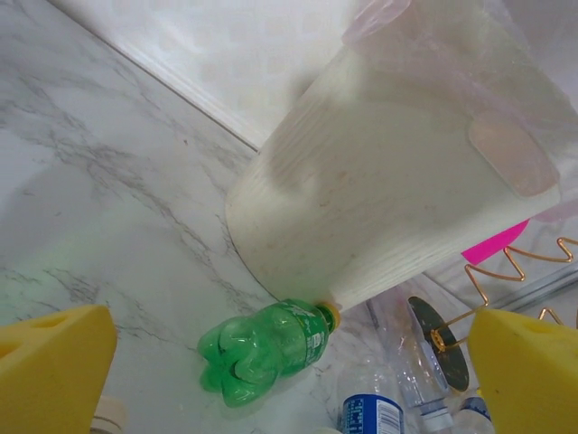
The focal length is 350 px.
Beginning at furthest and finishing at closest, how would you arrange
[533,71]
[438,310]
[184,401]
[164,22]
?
[438,310] > [164,22] > [184,401] > [533,71]

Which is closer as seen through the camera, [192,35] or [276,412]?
[276,412]

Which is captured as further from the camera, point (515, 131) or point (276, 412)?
point (276, 412)

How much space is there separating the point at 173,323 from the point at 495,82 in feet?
0.949

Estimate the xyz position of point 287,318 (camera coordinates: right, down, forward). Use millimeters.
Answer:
(0, 85, 292)

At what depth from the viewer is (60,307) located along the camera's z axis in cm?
23.4

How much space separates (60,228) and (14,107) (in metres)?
0.127

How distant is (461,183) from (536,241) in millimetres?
580

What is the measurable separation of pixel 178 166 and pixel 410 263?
0.272 metres

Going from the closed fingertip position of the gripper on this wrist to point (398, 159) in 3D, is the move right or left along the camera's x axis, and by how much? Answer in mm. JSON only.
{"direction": "right", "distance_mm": 85}

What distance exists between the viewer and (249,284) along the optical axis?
0.371m

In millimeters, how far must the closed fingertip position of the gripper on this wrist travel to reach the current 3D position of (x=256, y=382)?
177

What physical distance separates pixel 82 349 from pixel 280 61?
464mm

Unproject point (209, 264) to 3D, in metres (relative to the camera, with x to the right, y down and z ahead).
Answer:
(-0.077, 0.048, 0.350)

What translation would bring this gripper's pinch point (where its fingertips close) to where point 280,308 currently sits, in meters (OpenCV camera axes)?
(-0.007, 0.051, 0.210)

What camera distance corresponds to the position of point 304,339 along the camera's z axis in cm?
28.9

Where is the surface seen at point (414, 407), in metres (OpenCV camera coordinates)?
(0.150, 0.226, 0.414)

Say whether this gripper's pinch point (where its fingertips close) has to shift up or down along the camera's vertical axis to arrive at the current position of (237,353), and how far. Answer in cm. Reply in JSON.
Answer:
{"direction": "down", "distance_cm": 6.7}

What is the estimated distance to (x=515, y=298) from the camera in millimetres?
811

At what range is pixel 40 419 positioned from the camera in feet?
0.229

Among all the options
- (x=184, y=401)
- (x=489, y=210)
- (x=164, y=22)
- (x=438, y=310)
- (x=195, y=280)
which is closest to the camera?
(x=184, y=401)

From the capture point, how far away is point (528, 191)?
267mm

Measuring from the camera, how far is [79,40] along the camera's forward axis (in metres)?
0.420

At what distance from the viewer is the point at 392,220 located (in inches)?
11.74

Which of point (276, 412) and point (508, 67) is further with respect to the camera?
point (276, 412)

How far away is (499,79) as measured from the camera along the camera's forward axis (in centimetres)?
22.3

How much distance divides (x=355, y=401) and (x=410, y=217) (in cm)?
17.9
